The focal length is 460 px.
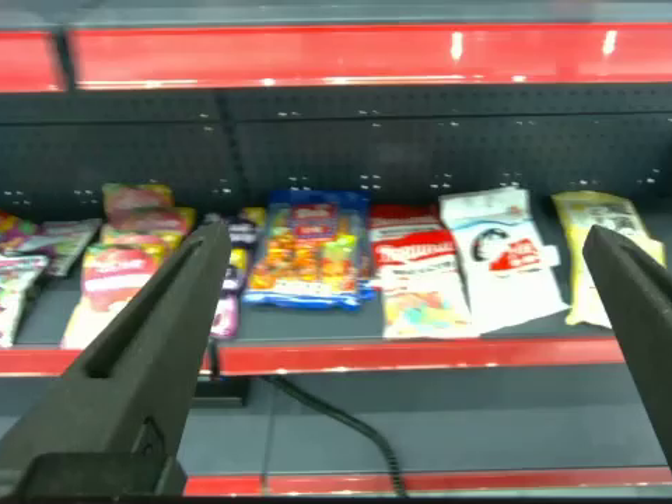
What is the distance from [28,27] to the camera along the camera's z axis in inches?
13.59

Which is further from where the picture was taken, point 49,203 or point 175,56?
point 49,203

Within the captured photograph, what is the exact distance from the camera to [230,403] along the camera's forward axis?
966mm

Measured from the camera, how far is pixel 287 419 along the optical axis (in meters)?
0.959

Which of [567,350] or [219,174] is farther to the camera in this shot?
[219,174]

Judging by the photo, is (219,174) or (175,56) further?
(219,174)

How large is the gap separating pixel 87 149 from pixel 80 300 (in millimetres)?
242

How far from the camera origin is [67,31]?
345 millimetres

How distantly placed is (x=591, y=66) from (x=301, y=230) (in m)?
0.472

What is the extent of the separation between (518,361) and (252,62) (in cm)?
50.8

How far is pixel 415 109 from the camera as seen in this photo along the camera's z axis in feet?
2.255

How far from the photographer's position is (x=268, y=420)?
96.0 cm

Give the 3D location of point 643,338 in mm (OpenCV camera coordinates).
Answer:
(68, 19, 96)

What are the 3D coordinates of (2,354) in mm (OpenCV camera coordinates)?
(-448, 139, 655)

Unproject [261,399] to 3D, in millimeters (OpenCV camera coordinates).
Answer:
(-158, 316, 989)

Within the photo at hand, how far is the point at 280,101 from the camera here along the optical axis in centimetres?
69.3

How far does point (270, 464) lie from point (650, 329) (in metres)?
0.928

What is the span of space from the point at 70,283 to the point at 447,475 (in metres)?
0.737

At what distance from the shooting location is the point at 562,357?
61.3cm

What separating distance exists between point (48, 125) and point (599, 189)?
910 mm

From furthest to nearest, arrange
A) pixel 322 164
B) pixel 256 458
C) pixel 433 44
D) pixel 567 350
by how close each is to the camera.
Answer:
pixel 256 458, pixel 322 164, pixel 567 350, pixel 433 44

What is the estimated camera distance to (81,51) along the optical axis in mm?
348

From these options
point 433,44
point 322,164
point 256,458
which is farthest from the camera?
point 256,458
